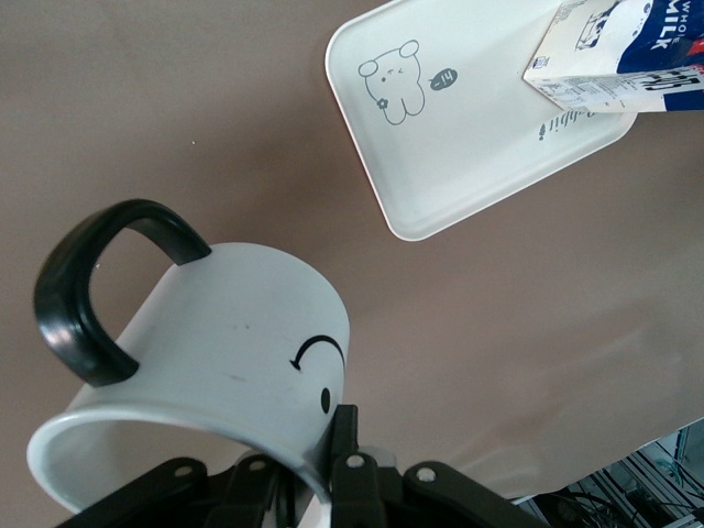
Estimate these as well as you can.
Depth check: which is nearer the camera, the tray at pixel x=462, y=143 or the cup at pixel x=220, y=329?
the cup

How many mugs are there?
There is one mug.

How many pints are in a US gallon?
8 pints

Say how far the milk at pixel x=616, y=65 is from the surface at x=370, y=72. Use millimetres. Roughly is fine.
around 193mm

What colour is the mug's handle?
The mug's handle is black.

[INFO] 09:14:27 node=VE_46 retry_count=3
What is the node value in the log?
VE_46

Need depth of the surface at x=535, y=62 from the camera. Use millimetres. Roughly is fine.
around 403mm

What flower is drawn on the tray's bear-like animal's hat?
It has no hat.

